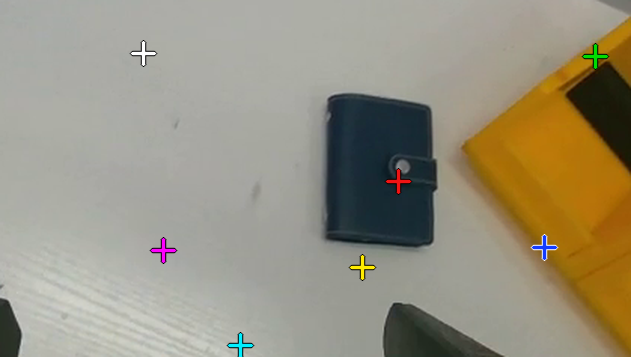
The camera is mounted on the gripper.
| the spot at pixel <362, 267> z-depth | 18.1 inches. |
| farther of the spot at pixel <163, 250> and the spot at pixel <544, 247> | The spot at pixel <544, 247>. |
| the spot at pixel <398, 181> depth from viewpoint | 18.2 inches. |
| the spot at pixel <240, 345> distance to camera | 16.5 inches. |
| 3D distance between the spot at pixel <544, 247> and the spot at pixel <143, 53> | 12.7 inches. |
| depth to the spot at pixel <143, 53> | 18.4 inches. |
